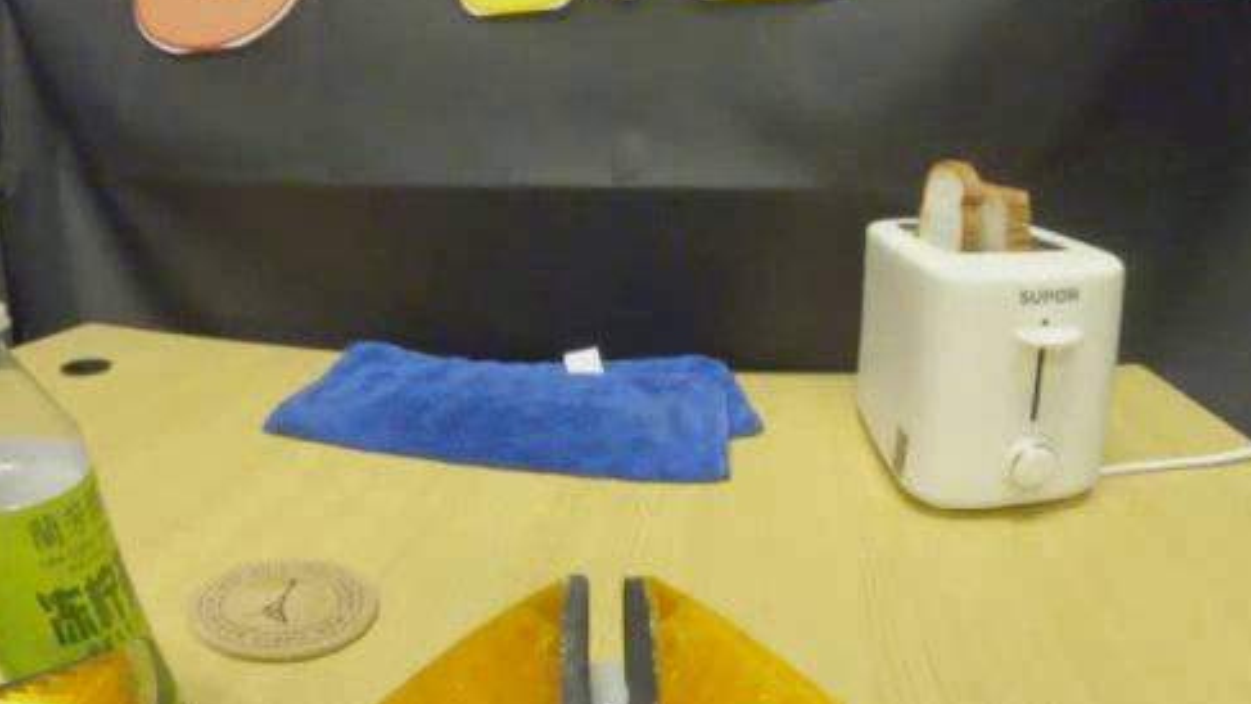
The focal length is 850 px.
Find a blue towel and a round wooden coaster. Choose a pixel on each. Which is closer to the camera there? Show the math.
Blue towel: at (509, 414), depth ≈ 61.7 cm
Round wooden coaster: at (283, 612), depth ≈ 35.5 cm
Compare the depths: 35.5 < 61.7
Closer to the camera: round wooden coaster
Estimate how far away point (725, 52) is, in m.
0.700
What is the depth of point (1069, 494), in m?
0.436
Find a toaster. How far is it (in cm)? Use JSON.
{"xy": [992, 358], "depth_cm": 42.7}
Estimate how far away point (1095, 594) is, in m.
0.340
